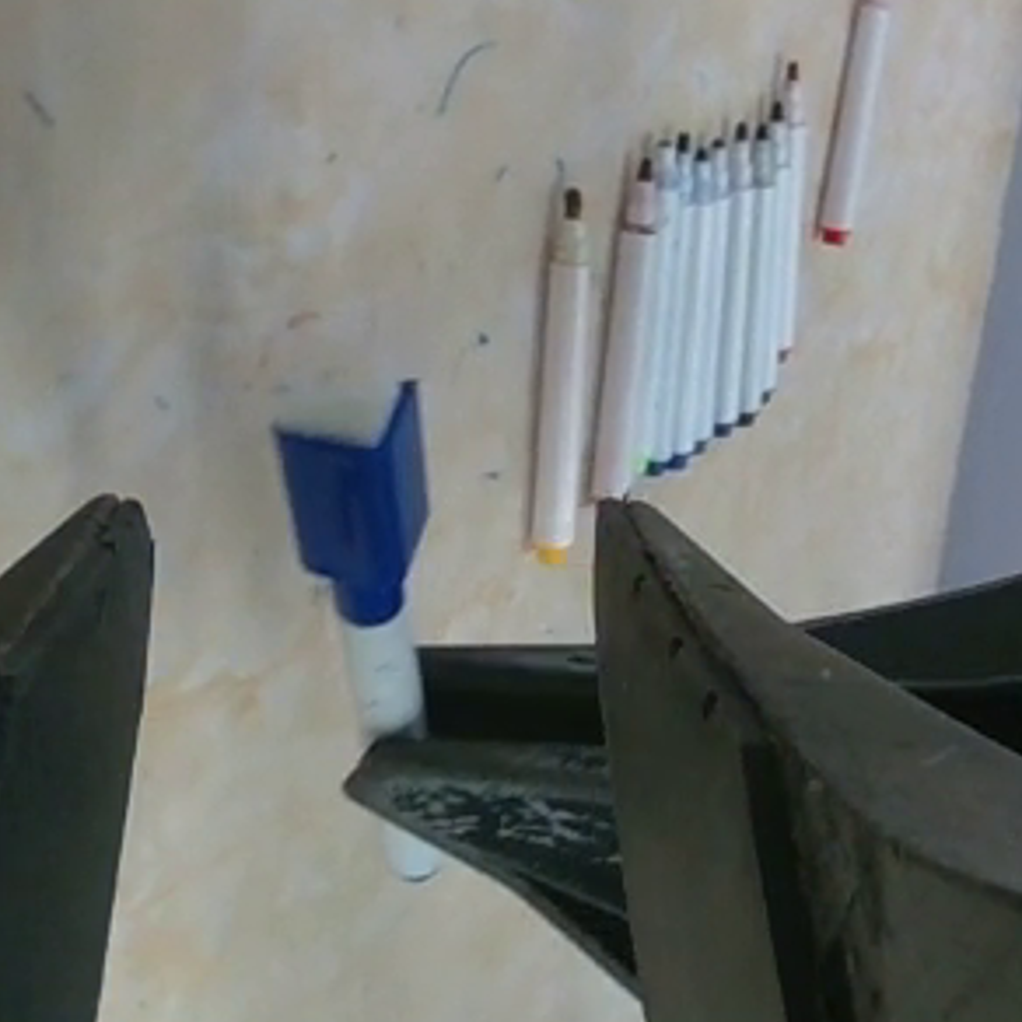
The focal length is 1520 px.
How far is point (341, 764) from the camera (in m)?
0.310
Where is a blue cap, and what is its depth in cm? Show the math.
Position in the image: (348, 481)
Endpoints: (290, 512), (426, 501)
Span in pixels = sqrt((426 - 290)^2 + (512 - 501)^2) = 136 px
Physical span ≈ 1.5 cm
Depth = focal length * physical span / span in pixels = 1520 * 1.5 / 136 = 16.8 cm
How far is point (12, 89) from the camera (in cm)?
20.5
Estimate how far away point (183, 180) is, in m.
0.237
